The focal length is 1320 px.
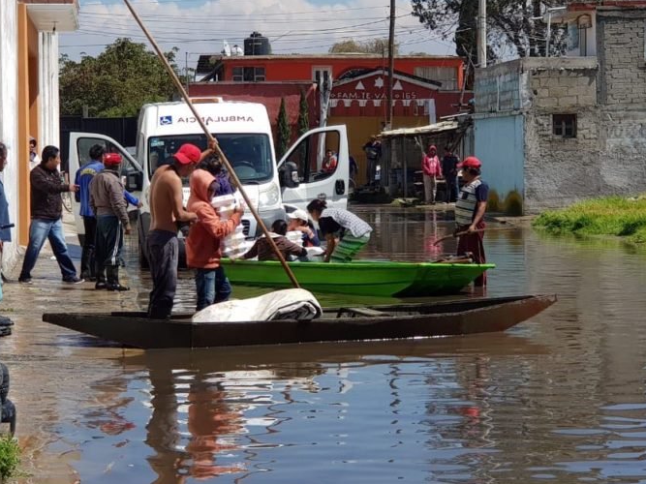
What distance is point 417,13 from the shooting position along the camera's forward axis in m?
64.3

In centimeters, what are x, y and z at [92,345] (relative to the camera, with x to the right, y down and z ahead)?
(-216, 96, 1239)

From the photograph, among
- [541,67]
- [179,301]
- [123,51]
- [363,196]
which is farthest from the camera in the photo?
[123,51]

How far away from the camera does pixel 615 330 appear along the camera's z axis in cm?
1359

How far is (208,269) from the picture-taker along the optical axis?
40.9 feet

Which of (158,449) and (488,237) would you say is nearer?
(158,449)

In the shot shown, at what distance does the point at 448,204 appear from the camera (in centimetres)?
4114

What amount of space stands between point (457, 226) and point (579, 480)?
9.29 metres

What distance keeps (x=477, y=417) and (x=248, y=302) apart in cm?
346

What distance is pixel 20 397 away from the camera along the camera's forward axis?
9646 millimetres

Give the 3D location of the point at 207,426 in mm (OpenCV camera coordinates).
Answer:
(-764, 1223, 8781)

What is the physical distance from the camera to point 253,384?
34.0 feet

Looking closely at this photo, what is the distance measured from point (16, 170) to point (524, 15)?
43.4 meters

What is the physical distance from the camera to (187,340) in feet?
38.1

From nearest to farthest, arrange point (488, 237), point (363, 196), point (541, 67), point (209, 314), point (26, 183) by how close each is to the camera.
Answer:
point (209, 314)
point (26, 183)
point (488, 237)
point (541, 67)
point (363, 196)

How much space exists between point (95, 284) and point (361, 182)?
37950mm

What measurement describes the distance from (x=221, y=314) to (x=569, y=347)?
332 centimetres

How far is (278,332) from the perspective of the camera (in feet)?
38.9

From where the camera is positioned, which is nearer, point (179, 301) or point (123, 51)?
point (179, 301)

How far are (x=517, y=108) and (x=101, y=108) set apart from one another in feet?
101

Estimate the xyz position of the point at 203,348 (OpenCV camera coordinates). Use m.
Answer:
(-1.06, 0.95, 11.78)

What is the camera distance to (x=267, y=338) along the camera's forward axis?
1186 cm
